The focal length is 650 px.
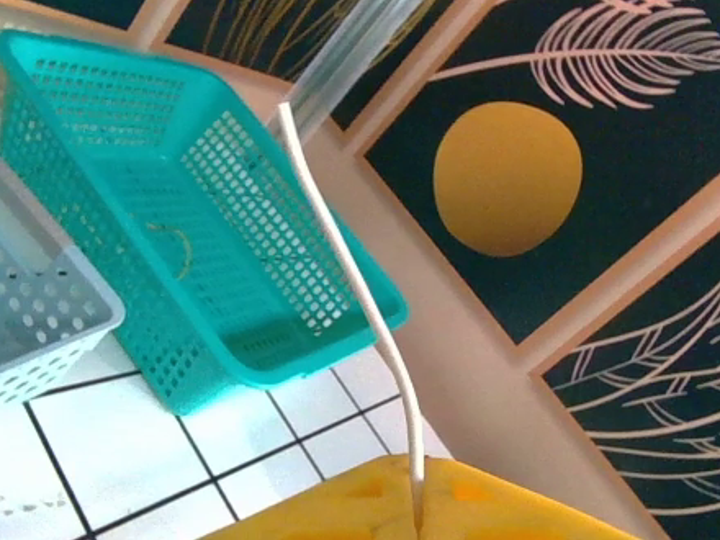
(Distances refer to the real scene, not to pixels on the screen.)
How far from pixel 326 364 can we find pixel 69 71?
13.18 inches

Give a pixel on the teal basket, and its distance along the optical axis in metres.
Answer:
[190,234], 0.656 metres

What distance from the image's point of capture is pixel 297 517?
74 mm

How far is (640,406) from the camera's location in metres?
0.660

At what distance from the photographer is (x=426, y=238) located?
0.787 metres

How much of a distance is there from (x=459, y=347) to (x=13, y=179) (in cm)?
50.2

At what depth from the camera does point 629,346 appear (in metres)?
0.664

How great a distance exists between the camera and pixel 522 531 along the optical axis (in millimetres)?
70

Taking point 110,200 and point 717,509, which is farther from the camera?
point 717,509

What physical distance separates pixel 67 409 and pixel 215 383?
99mm

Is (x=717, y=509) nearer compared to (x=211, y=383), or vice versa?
(x=211, y=383)

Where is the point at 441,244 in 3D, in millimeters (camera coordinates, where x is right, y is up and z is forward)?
(99, 31, 778)

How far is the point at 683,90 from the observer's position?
620 millimetres

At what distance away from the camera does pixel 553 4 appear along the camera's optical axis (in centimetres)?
68.6

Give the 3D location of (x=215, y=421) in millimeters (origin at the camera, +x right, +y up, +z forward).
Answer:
(-114, -119, 522)

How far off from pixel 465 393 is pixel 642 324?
0.219 meters

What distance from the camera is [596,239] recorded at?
26.68 inches

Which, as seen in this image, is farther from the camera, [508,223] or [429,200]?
[429,200]
